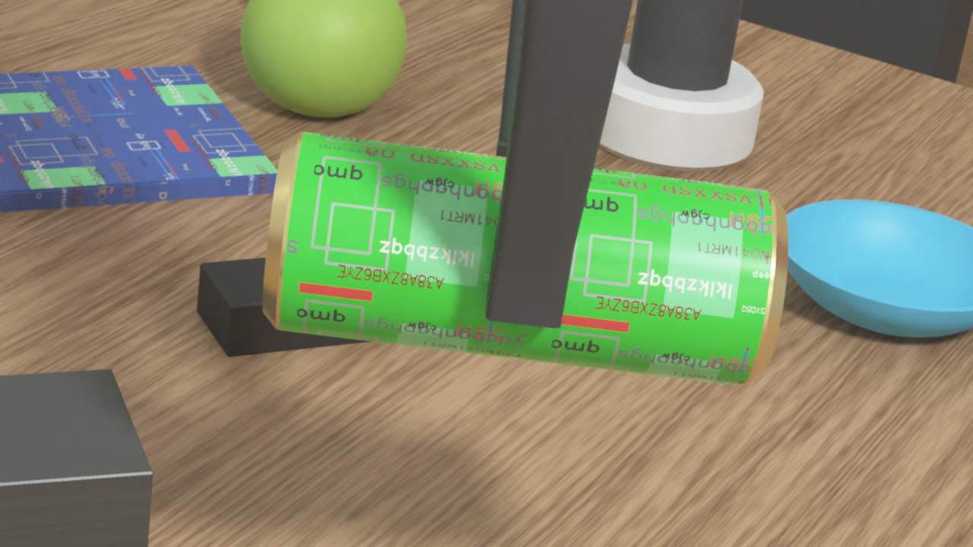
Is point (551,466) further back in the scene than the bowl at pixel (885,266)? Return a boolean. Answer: False
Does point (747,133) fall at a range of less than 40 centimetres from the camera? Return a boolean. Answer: False
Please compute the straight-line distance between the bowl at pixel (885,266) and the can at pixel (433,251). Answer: Approx. 43.1 centimetres
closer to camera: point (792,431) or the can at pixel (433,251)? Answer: The can at pixel (433,251)
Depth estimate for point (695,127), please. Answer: Approx. 101.8 centimetres
